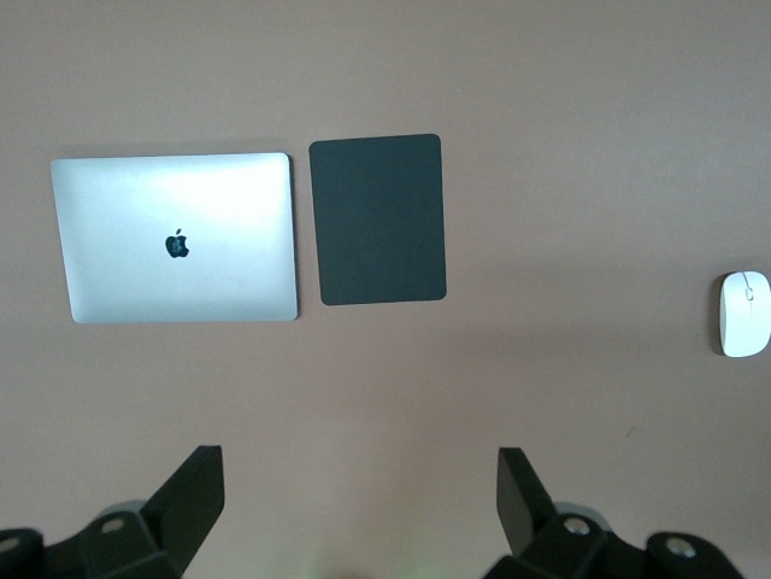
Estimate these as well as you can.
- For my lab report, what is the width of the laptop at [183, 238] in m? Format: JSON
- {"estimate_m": 0.211}
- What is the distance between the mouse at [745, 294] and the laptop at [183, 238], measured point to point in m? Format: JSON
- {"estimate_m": 0.714}
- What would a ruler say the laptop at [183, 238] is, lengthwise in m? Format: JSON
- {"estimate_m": 0.306}
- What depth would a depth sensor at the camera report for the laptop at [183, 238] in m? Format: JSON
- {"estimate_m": 0.595}
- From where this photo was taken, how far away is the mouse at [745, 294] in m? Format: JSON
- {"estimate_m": 0.582}
